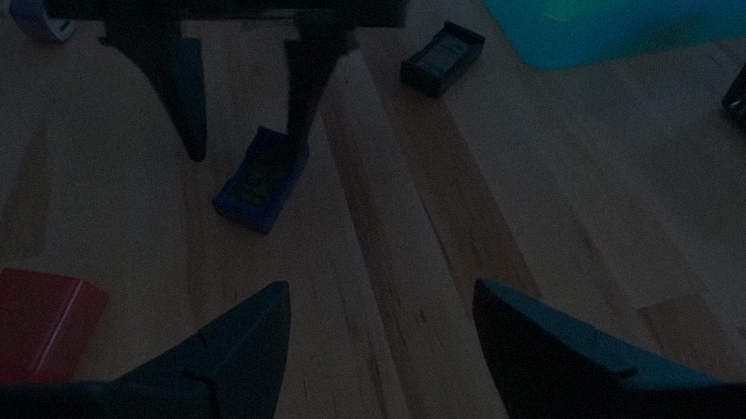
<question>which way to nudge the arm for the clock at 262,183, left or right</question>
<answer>Left, judging by the image.</answer>
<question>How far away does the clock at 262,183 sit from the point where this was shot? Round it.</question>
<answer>24 cm, roughly.</answer>
